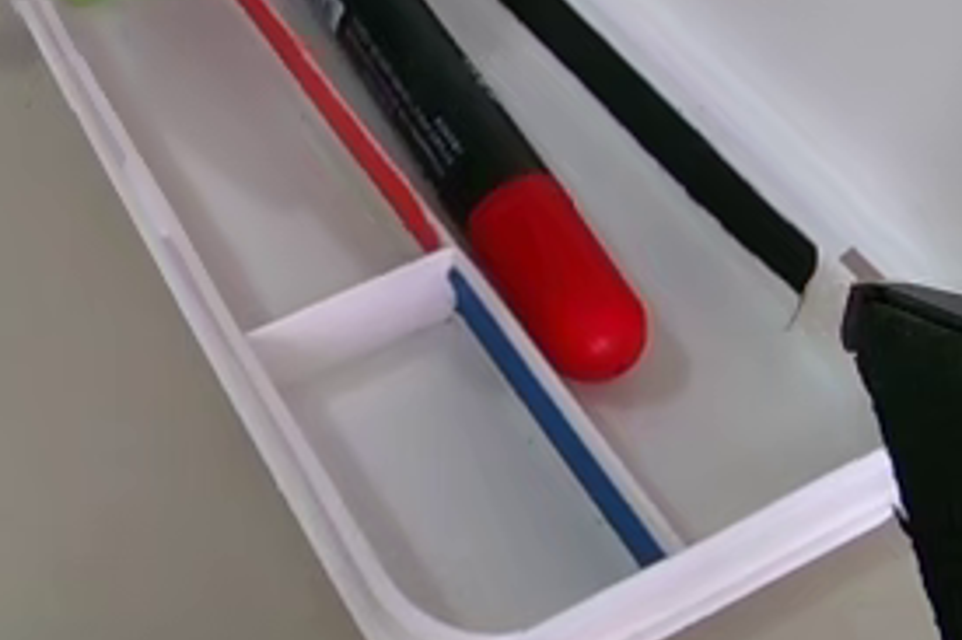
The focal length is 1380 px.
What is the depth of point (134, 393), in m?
0.229
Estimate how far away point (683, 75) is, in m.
0.237
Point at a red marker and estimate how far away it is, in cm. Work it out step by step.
Location: (456, 131)
Opposite edges: (416, 166), (498, 106)
Size in the image = √((498 - 416)² + (166 - 106)²) = 102 px
Real size ≈ 1.7 cm
Distance from the camera = focal length × real size / size in the image = 1380 × 1.7 / 102 = 23.0 cm
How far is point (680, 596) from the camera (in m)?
0.181
